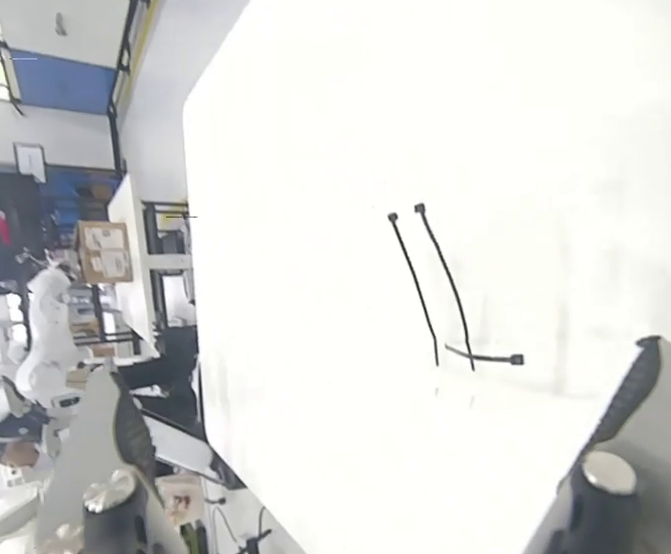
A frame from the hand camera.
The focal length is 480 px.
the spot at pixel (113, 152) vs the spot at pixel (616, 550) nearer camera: The spot at pixel (616, 550)
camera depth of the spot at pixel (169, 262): 1.80 m
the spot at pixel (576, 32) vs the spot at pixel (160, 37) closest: The spot at pixel (576, 32)
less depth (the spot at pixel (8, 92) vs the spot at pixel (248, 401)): The spot at pixel (248, 401)
